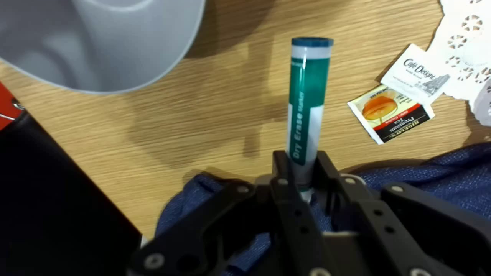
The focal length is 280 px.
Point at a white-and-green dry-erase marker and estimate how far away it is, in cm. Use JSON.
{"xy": [311, 48], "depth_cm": 11.8}
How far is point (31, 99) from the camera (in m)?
0.280
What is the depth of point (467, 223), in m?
0.098
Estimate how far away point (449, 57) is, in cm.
23.5
